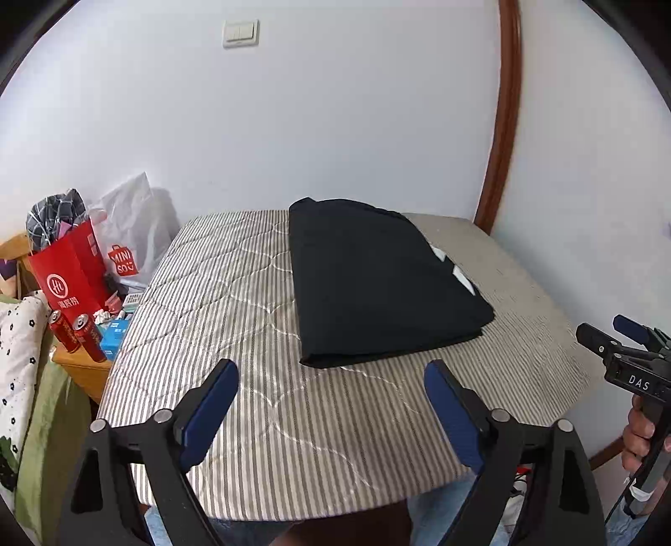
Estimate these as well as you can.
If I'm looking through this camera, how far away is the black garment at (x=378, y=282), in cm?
37.1 cm
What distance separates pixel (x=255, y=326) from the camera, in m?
0.347 m
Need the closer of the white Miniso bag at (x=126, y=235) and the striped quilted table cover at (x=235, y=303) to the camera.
The striped quilted table cover
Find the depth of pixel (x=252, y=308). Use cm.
37.5 cm
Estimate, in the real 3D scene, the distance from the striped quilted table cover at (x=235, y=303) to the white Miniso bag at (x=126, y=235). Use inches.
16.2 in
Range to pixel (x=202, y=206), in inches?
24.2 in
